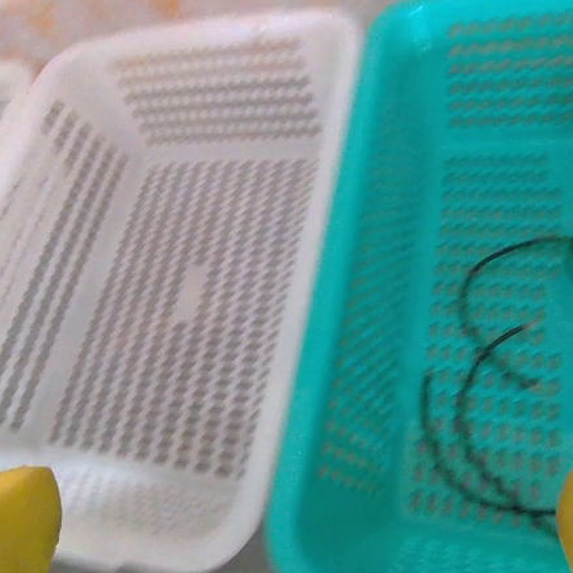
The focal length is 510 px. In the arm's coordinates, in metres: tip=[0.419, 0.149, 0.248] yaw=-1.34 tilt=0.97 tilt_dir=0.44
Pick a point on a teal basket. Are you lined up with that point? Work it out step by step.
Teal basket: at (517, 117)
Spot straight below the gripper: (421, 542)
Error right in the picture ~ 0.095 m
Error up in the picture ~ 0.274 m
Picture right, in the arm's axes = (cos(yaw), sin(yaw)) = (cos(-1.34), sin(-1.34)) = (0.229, -0.973)
Picture up, in the arm's axes = (-sin(yaw), cos(yaw)) = (0.973, 0.229)
Move = error right * picture right + error up * picture up = 0.095 * (0.229, -0.973) + 0.274 * (0.973, 0.229) = (0.288, -0.030) m
New position = tip + move = (0.419, 0.149) + (0.288, -0.030) = (0.707, 0.119) m
Distance to move = sqrt(0.288**2 + (-0.030)**2) = 0.290 m
Lined up (within 0.02 m)? 0.290 >= 0.02, so no
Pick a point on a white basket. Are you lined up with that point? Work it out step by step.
White basket: at (106, 331)
Spot straight below the gripper: (421, 542)
Error right in the picture ~ -0.232 m
Error up in the picture ~ 0.154 m
Picture right, in the arm's axes = (cos(yaw), sin(yaw)) = (cos(-1.34), sin(-1.34)) = (0.229, -0.973)
Picture up, in the arm's axes = (-sin(yaw), cos(yaw)) = (0.973, 0.229)
Move = error right * picture right + error up * picture up = -0.232 * (0.229, -0.973) + 0.154 * (0.973, 0.229) = (0.097, 0.261) m
New position = tip + move = (0.419, 0.149) + (0.097, 0.261) = (0.516, 0.410) m
Distance to move = sqrt(0.097**2 + 0.261**2) = 0.278 m
Lined up (within 0.02 m)? 0.278 >= 0.02, so no
